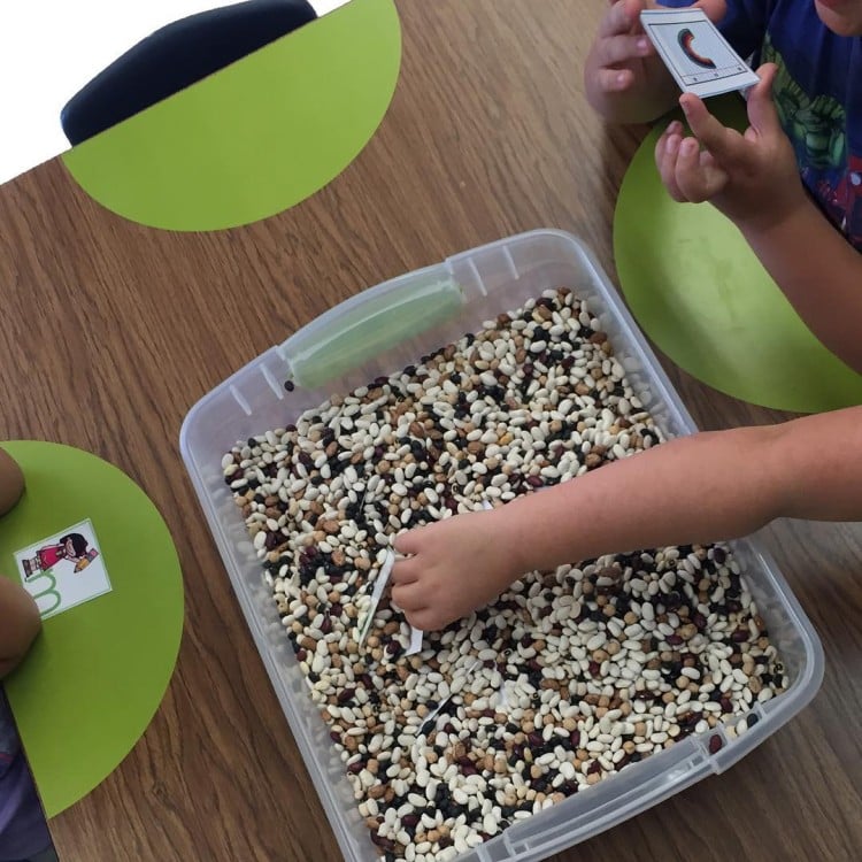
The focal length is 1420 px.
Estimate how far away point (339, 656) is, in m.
1.021
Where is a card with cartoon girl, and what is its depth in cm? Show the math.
Position in the image: (63, 569)
Endpoints: (30, 593), (98, 546)
Size in pixels = √((98 − 30)² + (593 − 546)²) = 83 px
True size ≈ 6.1 cm
Distance = focal length × true size ÷ size in pixels = 1420 × 6.1 ÷ 83 = 104.4 cm
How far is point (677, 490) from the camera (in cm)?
94.6
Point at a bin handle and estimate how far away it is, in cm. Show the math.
Position in the image: (369, 325)
Endpoints: (289, 367), (456, 284)
Size in pixels = √((456 − 289)² + (367 − 284)²) = 186 px
True size ≈ 14.0 cm
Distance = focal length × true size ÷ size in pixels = 1420 × 14.0 ÷ 186 = 106.9 cm
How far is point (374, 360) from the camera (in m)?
1.090
